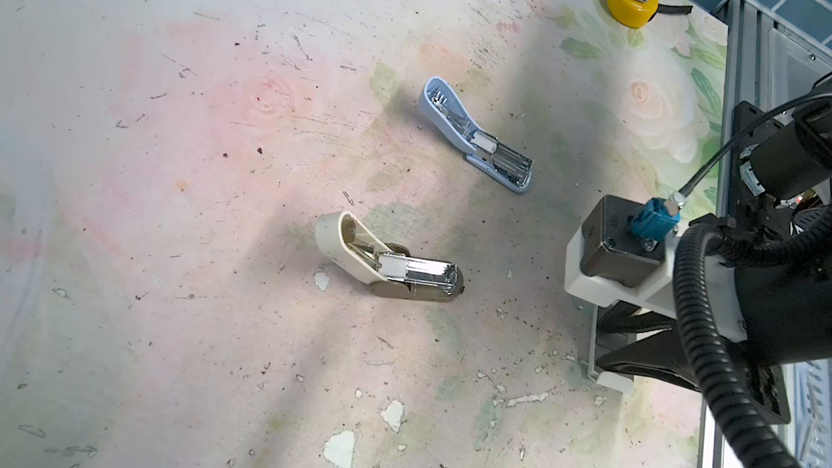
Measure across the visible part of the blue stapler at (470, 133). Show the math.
Real span ≈ 11.2 cm
Edges: (423, 90), (529, 187)
Span in pixels = √((529 - 423)² + (187 - 90)²) = 144 px
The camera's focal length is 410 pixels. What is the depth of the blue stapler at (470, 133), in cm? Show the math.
Distance from the camera = focal length · real span / span in pixels = 410 · 11.2 / 144 = 31.9 cm
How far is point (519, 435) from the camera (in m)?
0.274
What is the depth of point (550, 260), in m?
0.330
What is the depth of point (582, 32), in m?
0.447
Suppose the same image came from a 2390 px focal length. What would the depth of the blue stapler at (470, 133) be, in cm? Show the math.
Distance from the camera = focal length · real span / span in pixels = 2390 · 11.2 / 144 = 185.9 cm
